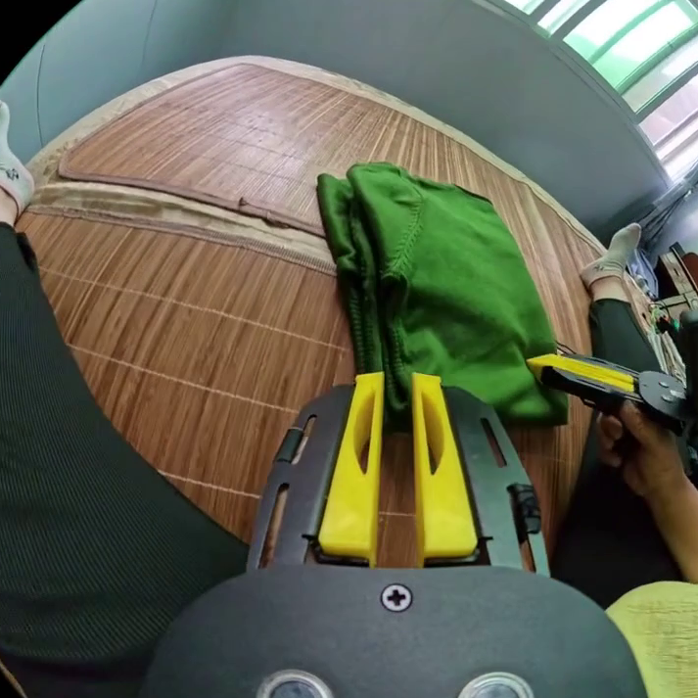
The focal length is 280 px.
Operator: What distance separates pixel <483, 316> from the camera? Measure in millimetres. Roughly is fine. Format: JSON
Robot: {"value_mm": 274}
Operator: Is pixel <256, 444> less than 100 millimetres away from where the picture was taken? Format: JSON
Robot: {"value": false}
Operator: How much is the distance from pixel <422, 348> to pixel <580, 193>? Measure in millimetres. Roughly is fine. Format: JSON
Robot: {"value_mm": 2034}
Operator: For the log: distance between pixel <483, 316> and pixel <604, 271>? Measure in millimetres. Roughly is fine. Format: JSON
Robot: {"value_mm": 610}
Operator: What's the depth of pixel <301, 252> in this frame? Measure in millimetres. Roughly is fine. Format: JSON
Robot: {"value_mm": 279}
Operator: Which is the far one, pixel <580, 193> or pixel <422, 348>? Format: JSON
Robot: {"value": "pixel <580, 193>"}
Operator: Is pixel <604, 271> nearer than 200 millimetres to the camera or not? Format: JSON
Robot: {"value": false}
Operator: How far into the scene is pixel <576, 572>, counting from the camera? Measure in millimetres. Roughly is fine. Format: JSON
Robot: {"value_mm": 178}
